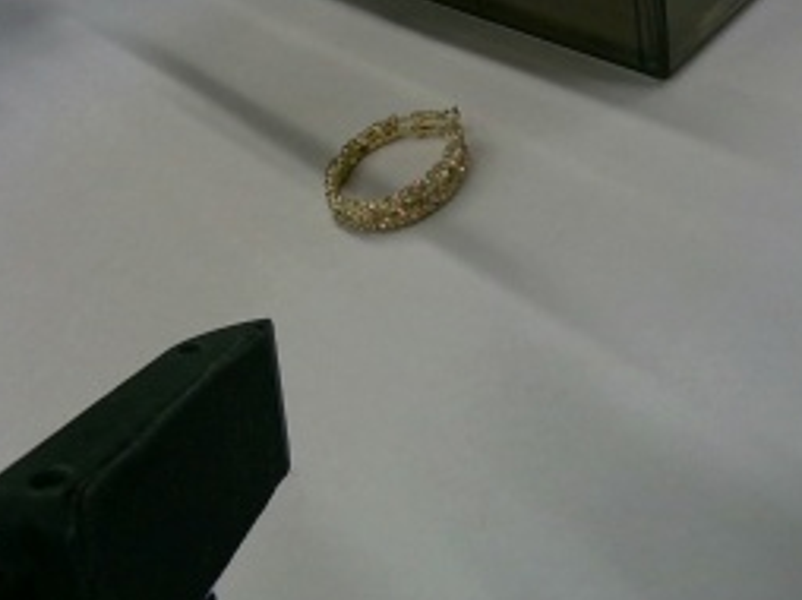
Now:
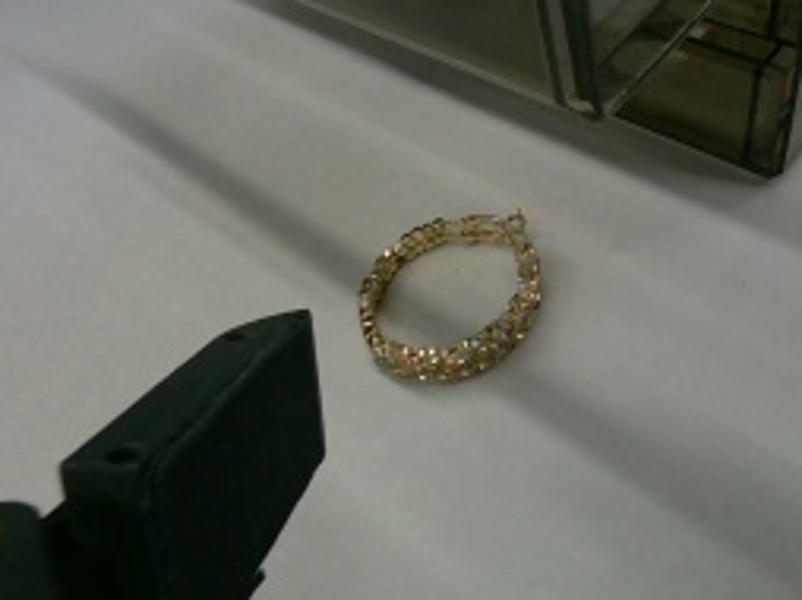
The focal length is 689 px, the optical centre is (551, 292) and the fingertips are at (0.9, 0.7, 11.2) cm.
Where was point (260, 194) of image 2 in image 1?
[264, 110]
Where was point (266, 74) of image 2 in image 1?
[280, 25]
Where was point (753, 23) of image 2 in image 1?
out of view
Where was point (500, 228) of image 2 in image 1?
[441, 122]
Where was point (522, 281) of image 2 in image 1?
[449, 154]
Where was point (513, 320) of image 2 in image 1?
[436, 178]
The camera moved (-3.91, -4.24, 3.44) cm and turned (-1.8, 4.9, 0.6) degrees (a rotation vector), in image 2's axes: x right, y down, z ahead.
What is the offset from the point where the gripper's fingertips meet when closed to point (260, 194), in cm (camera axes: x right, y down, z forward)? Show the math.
Match in image 1: (264, 110)
Lens distortion: small
With the camera's turn undone = (264, 110) rotated by (1.8, -4.9, -0.6) degrees = (187, 82)
Disparity in y = 82 − 194 = -112 px
Pixels from centre = 82 − 292 = -210 px
Depth = (focal length × move down − pixels from centre × move ahead) ÷ disparity = (689 × (-4.24) − (-210) × 3.44) ÷ (-112) = (-2921.36 − (-722.4)) ÷ (-112) = -2198.96 ÷ (-112) = 19.6 cm
Right of the camera = (x − centre x) × depth ÷ focal length = (260 − 551) × 19.6 ÷ 689 = -8.3 cm
Down from the camera = (y − centre y) × depth ÷ focal length = (194 − 292) × 19.6 ÷ 689 = -2.8 cm
From the fingertips = (right, down, depth) − fingertips = (-8.3, -2.8, 19.6) − (0.9, 0.7, 11.2) = (-9.2, -3.5, 8.4) cm
Would closing now pinch that exact spot? no
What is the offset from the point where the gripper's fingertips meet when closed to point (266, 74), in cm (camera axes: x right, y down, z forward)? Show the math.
Match in image 1: (280, 25)
Lens distortion: small
With the camera's turn undone = (280, 25) rotated by (1.8, -4.9, -0.6) degrees = (202, -8)
Disparity in y = -8 − 74 = -82 px
Pixels from centre = -8 − 292 = -300 px
Depth = (focal length × move down − pixels from centre × move ahead) ÷ disparity = (689 × (-4.24) − (-300) × 3.44) ÷ (-82) = (-2921.36 − (-1032)) ÷ (-82) = -1889.36 ÷ (-82) = 23.0 cm
Right of the camera ≈ -9.6 cm
Down from the camera ≈ -7.4 cm
From the fingertips = (right, down, depth) − fingertips = (-9.6, -7.4, 23.0) − (0.9, 0.7, 11.2) = (-10.5, -8.1, 11.8) cm
Would closing now pinch that exact spot? no
